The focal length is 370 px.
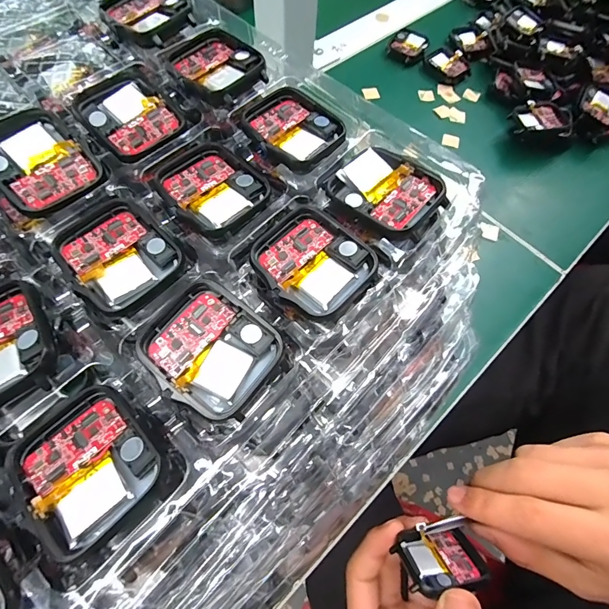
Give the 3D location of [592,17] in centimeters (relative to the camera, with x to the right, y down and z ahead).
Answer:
(29.4, -29.4, 37.7)

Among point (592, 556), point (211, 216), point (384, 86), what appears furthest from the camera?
point (384, 86)

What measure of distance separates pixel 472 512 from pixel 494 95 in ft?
1.242

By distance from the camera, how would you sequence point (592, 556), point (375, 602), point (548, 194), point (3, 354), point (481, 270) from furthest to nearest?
1. point (548, 194)
2. point (481, 270)
3. point (375, 602)
4. point (592, 556)
5. point (3, 354)

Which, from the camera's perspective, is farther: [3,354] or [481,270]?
[481,270]

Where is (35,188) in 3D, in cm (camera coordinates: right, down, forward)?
(-11.1, -4.8, 15.1)

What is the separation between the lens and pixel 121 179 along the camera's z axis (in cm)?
15.6

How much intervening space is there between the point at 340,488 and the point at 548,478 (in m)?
0.117

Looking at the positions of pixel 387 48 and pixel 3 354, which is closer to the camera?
pixel 3 354

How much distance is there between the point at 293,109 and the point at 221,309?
111mm

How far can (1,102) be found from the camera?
0.176 metres

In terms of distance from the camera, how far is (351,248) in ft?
0.474

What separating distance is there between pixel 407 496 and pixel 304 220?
894 millimetres

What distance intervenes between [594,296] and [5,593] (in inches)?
17.04

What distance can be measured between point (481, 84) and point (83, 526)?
46.3 centimetres

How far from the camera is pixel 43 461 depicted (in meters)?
0.116

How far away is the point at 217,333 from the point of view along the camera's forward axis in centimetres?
13.1

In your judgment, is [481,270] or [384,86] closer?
[481,270]

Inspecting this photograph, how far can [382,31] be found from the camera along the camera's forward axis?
0.407m

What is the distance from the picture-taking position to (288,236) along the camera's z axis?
0.150 meters

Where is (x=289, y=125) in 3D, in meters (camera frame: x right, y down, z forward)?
(-0.007, -0.085, 0.176)

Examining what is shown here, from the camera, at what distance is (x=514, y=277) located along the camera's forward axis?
0.289 meters

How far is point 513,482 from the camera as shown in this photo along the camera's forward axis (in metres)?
0.209
